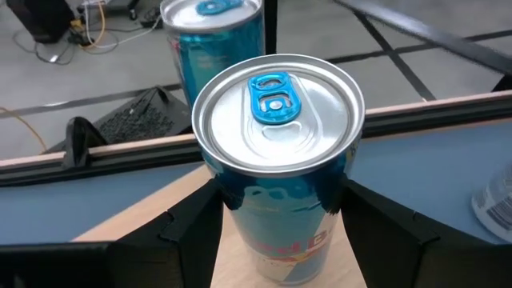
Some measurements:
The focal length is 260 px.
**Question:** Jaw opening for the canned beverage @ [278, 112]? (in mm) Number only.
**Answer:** 48

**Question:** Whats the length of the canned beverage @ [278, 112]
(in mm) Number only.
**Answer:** 82

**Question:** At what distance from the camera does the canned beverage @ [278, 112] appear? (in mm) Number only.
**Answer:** 84

